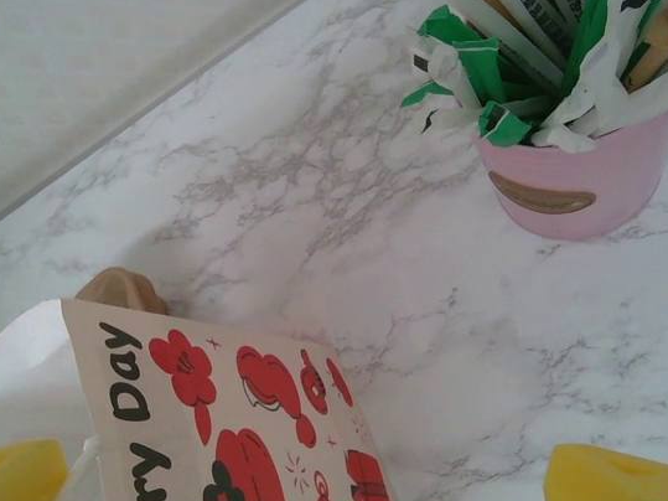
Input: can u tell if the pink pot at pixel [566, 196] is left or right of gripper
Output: right
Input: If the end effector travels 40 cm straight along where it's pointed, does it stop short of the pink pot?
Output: nope
